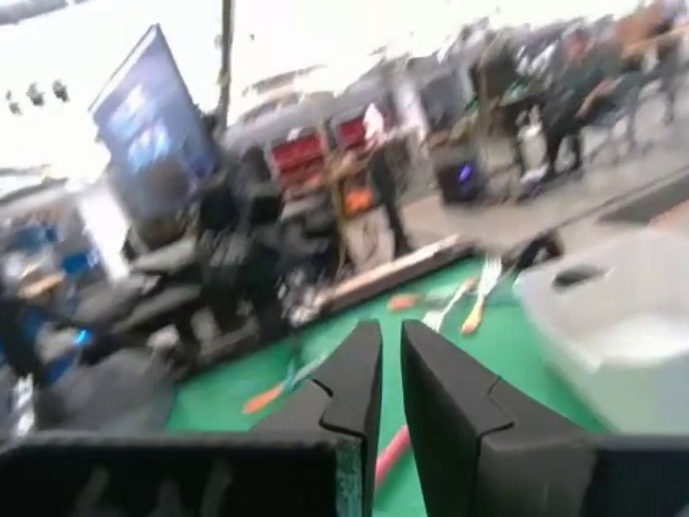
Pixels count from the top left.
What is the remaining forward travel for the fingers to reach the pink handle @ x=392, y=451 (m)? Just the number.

0.207

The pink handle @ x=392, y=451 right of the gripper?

Yep.

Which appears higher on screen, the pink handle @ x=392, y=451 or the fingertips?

The fingertips.

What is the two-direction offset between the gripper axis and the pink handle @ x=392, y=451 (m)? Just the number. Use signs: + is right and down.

(0.027, 0.225)

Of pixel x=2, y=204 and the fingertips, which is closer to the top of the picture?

Pixel x=2, y=204.

